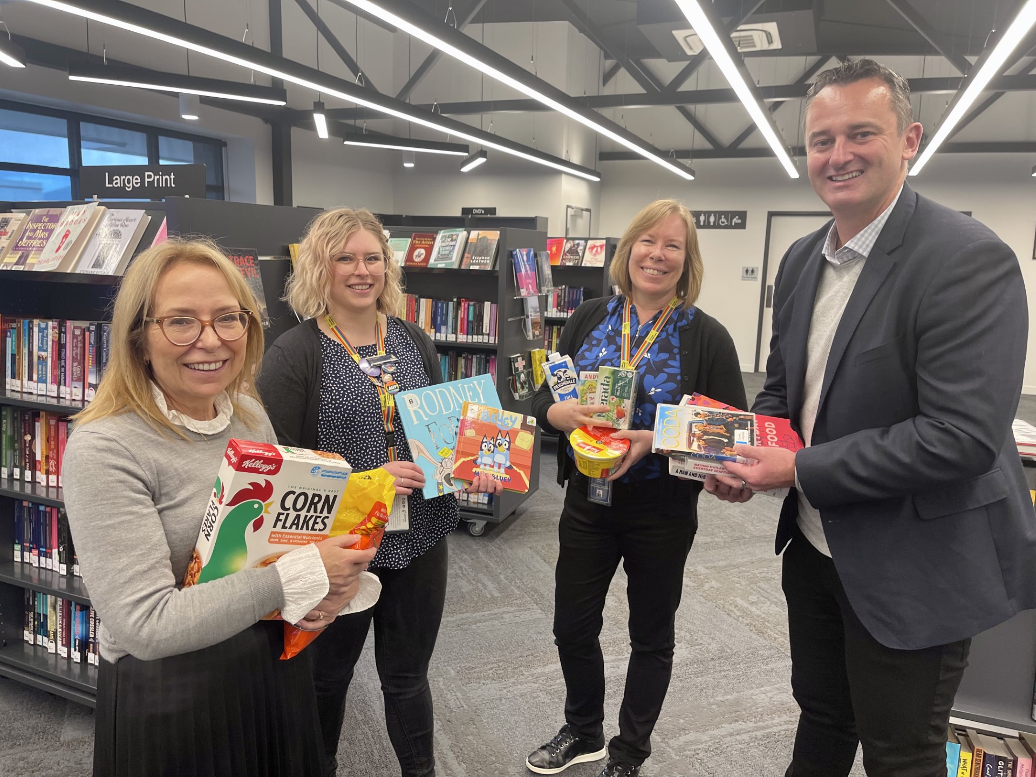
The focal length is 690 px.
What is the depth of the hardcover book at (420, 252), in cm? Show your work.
Edge pixels: (424, 232), (415, 266)
Actual span ≈ 24.4 cm
Span in the image = sqrt((424 - 415)^2 + (266 - 232)^2) = 35 px
Distance = focal length * actual span / span in the image = 690 * 24.4 / 35 = 481.0 cm
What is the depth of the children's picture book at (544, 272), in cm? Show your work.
Edge pixels: (542, 251), (546, 294)
Actual span ≈ 32.4 cm
Span in the image = sqrt((546 - 542)^2 + (294 - 251)^2) = 43 px
Distance = focal length * actual span / span in the image = 690 * 32.4 / 43 = 519.9 cm
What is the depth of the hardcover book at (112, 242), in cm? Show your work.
Edge pixels: (74, 271), (149, 217)
Actual span ≈ 33.4 cm
Span in the image = sqrt((149 - 74)^2 + (271 - 217)^2) = 92 px
Distance = focal length * actual span / span in the image = 690 * 33.4 / 92 = 250.5 cm
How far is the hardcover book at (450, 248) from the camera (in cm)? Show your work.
Edge pixels: (454, 228), (442, 268)
Actual span ≈ 28.1 cm
Span in the image = sqrt((454 - 442)^2 + (268 - 228)^2) = 42 px
Distance = focal length * actual span / span in the image = 690 * 28.1 / 42 = 461.6 cm
